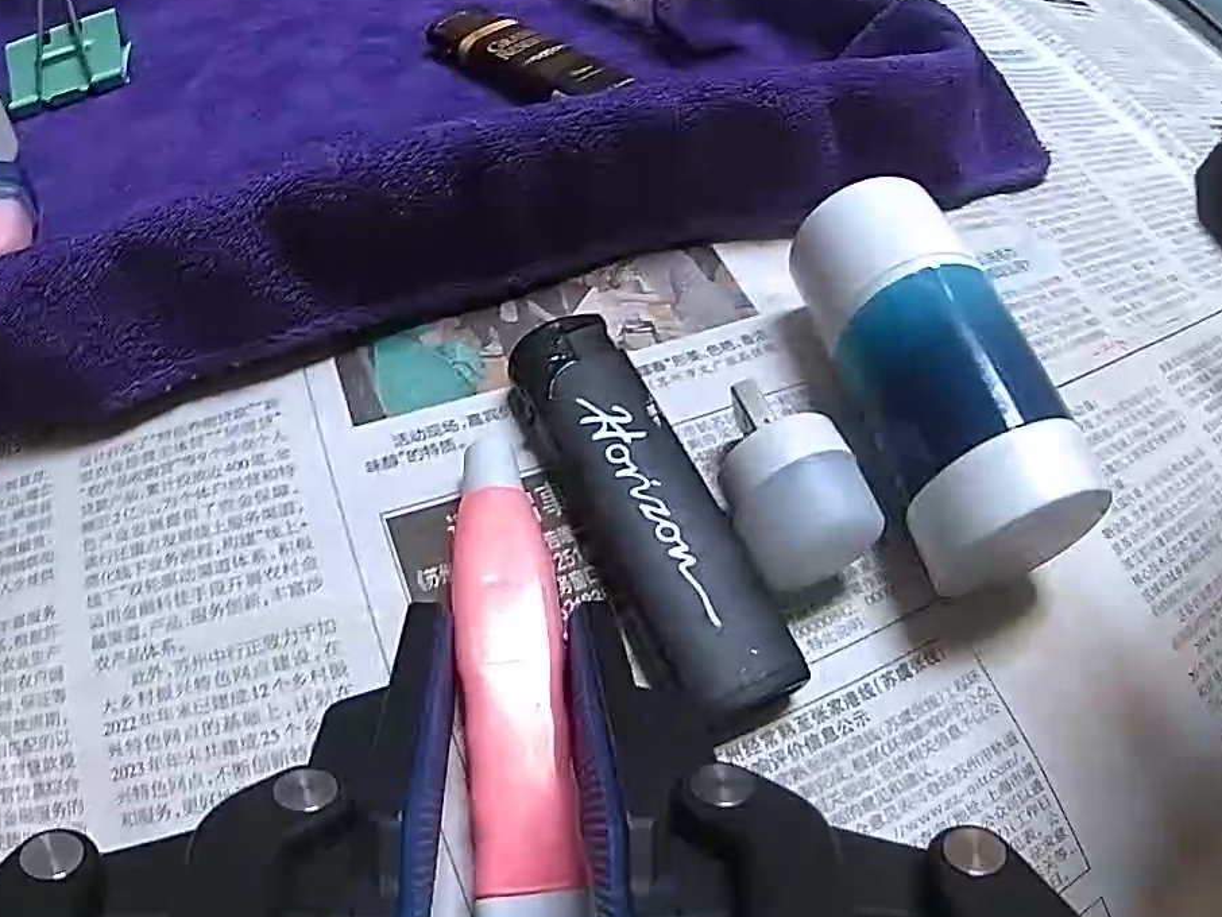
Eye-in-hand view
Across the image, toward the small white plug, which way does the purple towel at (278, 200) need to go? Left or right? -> right
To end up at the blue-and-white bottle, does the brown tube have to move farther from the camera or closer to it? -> closer
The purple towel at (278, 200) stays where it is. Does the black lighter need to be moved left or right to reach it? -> left
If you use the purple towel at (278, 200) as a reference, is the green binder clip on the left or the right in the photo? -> left
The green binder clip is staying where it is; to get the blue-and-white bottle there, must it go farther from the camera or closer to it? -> farther
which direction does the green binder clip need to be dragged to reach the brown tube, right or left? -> right
